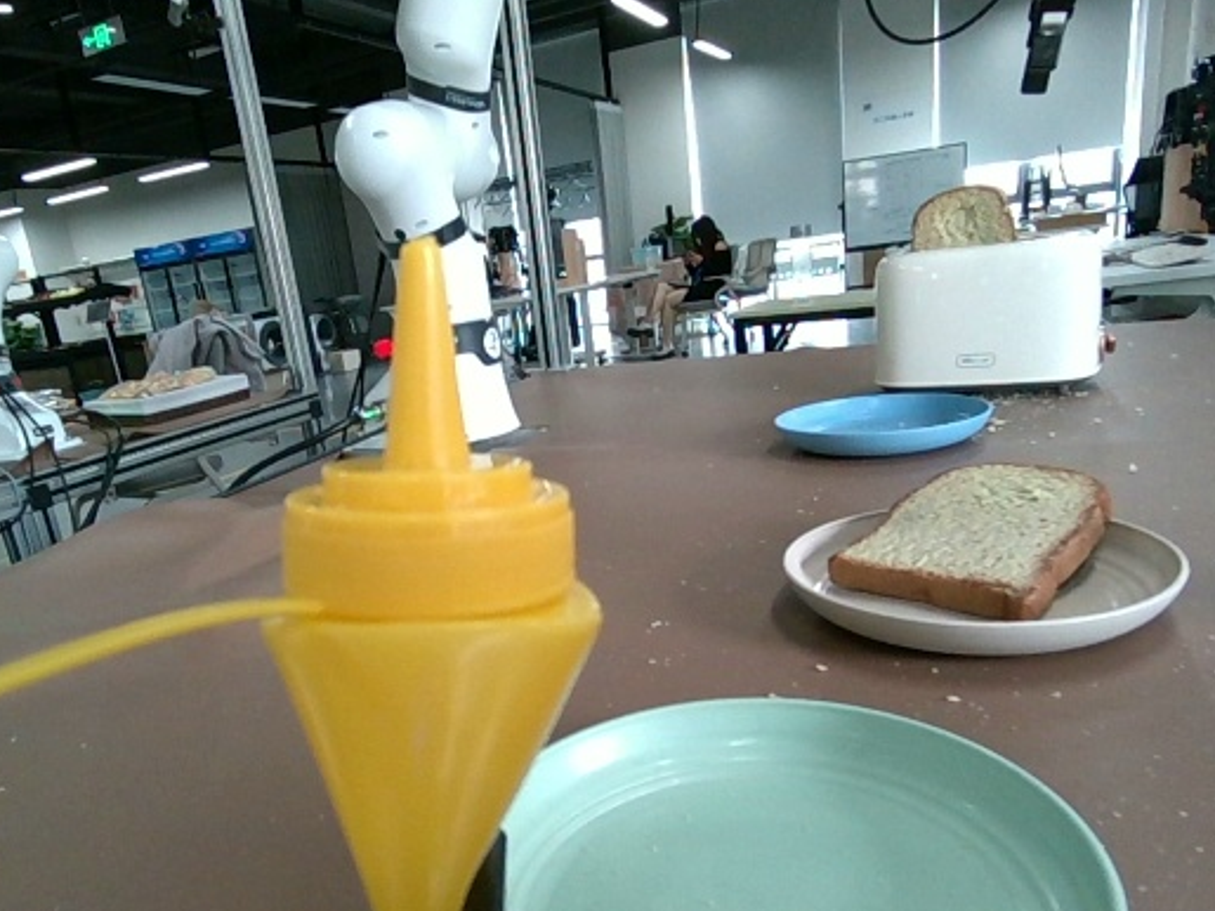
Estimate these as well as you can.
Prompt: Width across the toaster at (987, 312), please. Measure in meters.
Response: I'd say 0.148 m.

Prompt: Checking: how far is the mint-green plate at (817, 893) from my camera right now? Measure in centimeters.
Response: Somewhere near 29.3 cm.

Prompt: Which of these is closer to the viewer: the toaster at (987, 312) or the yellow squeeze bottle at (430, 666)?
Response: That's the yellow squeeze bottle.

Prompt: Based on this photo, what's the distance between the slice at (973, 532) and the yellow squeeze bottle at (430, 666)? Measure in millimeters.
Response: roughly 492 mm

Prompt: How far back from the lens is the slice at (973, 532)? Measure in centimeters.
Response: Maybe 51.7 cm.

